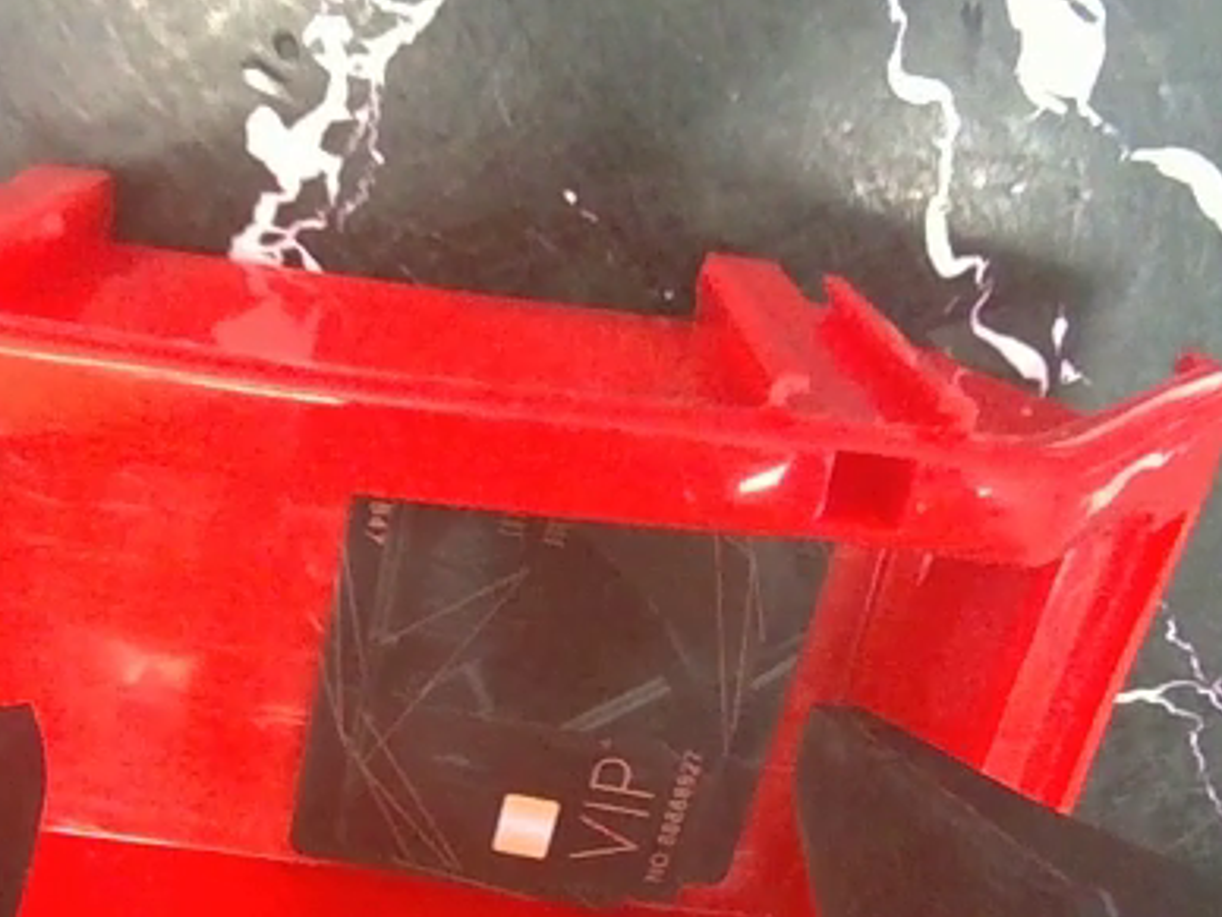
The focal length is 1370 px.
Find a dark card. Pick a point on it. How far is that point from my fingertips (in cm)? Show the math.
Where the fingertips would meet: at (361, 724), depth ≈ 14.9 cm
Dark card: at (555, 672), depth ≈ 20.8 cm
Ahead = object depth − fingertip depth = 20.8 − 14.9 = 5.9 cm
Right of the fingertips ≈ 2.6 cm
Down from the fingertips ≈ -0.1 cm
Straight-line distance = √(ahead² + right² + down²) = √(5.9² + 2.6² + (-0.1)²) = 6.4 cm
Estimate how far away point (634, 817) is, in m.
0.22
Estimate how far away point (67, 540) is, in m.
0.20
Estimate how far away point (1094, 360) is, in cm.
18.9
